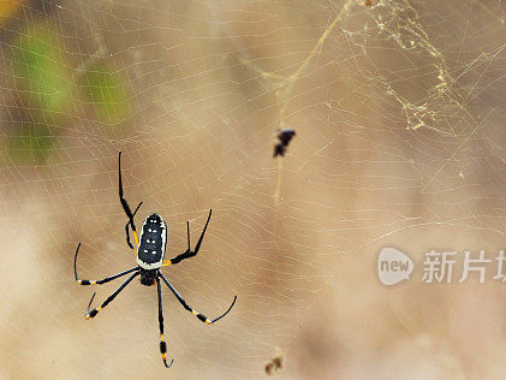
Give me the depth of the spider seen at (148,262). In m, please. -> 0.391 meters.
Point (85,164): less than 0.29 meters from camera? (yes/no) -> No.
Tell me the distance between the spider seen at (148,262) and point (183,283). In m, please. -> 0.028 meters.
